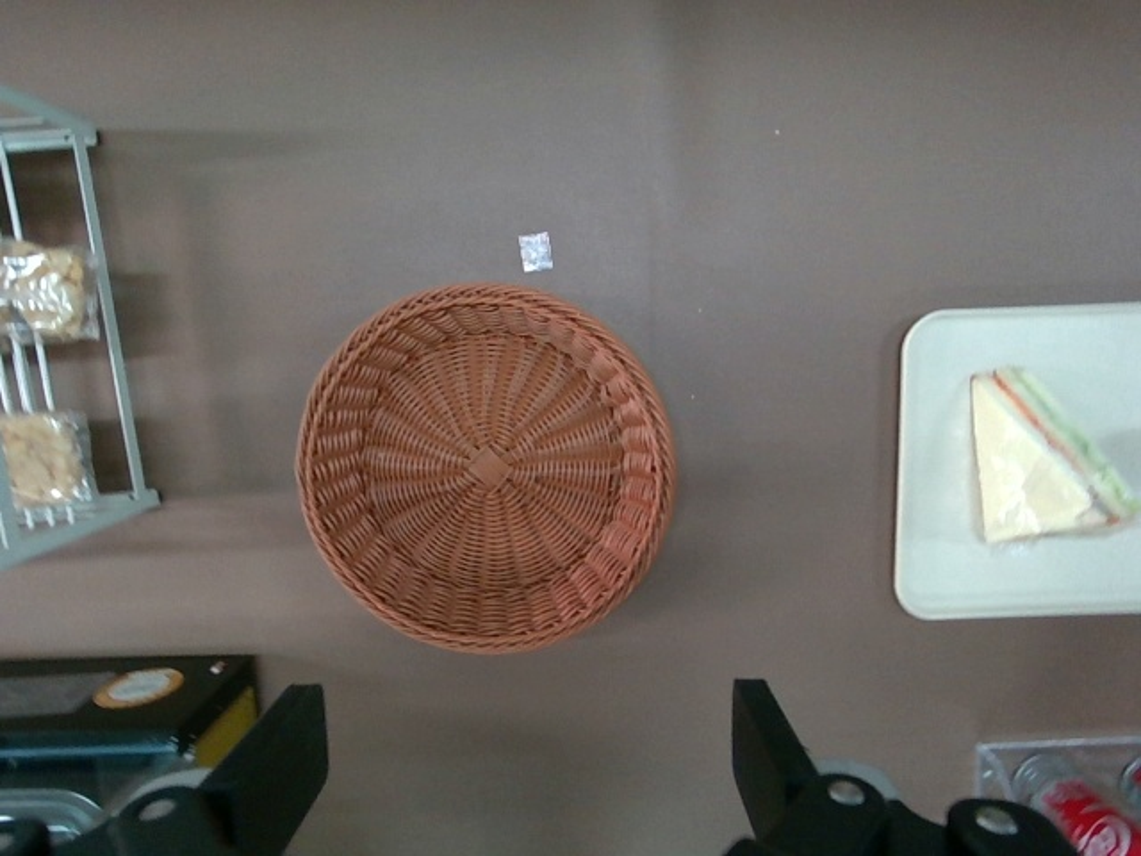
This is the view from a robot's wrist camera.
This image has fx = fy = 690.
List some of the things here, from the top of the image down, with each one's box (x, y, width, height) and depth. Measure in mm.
gray wire rack: [0, 84, 159, 487]; 547 mm
small white tag: [519, 232, 34, 41]; 570 mm
plastic-wrapped snack: [0, 239, 98, 102]; 512 mm
brown wicker basket: [298, 284, 378, 369]; 579 mm
white tray: [895, 303, 246, 316]; 575 mm
plastic-wrapped snack: [0, 412, 94, 96]; 498 mm
black box: [0, 654, 259, 157]; 500 mm
red soda bottle: [1013, 754, 128, 102]; 581 mm

